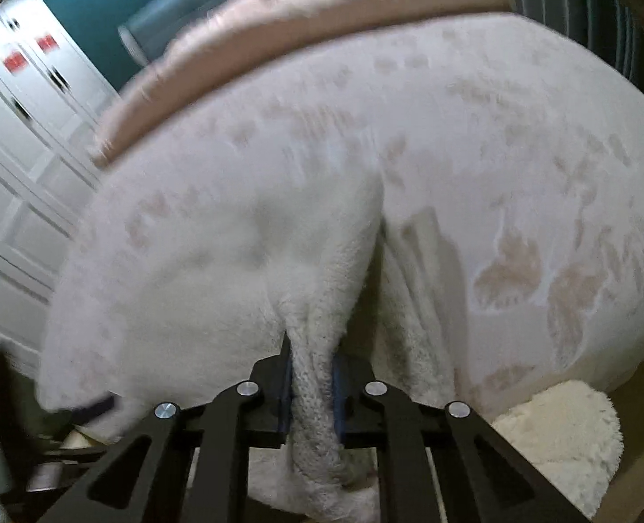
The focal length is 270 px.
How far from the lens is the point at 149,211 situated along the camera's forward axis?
0.418 meters

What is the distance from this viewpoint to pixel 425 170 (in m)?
0.248

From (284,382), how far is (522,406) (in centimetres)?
15.9

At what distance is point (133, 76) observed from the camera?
1.307 m

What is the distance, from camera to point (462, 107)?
284 millimetres

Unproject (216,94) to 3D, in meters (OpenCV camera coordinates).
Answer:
(-0.302, -0.489, 0.645)

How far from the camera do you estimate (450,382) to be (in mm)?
143

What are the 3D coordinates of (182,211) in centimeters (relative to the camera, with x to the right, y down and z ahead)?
(-20.7, -7.6, 36.6)

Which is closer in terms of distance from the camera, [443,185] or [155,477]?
[155,477]

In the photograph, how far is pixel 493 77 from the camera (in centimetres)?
30.6

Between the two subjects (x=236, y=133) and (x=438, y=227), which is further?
(x=236, y=133)

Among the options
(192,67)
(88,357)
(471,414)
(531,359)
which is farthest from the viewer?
(192,67)

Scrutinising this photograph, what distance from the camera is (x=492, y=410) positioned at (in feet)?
0.429

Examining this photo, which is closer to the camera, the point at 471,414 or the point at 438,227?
the point at 471,414

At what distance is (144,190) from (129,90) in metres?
0.568

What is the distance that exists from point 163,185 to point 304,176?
322mm

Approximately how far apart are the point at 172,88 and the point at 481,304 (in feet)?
3.115

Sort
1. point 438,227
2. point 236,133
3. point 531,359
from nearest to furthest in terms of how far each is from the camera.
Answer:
1. point 531,359
2. point 438,227
3. point 236,133

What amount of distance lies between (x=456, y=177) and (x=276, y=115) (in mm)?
327

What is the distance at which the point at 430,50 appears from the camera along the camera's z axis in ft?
1.343

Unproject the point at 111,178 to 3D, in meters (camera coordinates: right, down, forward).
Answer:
(-0.681, -0.279, 0.666)

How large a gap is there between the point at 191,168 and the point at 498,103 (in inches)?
19.97

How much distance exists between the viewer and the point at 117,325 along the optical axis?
0.984ft
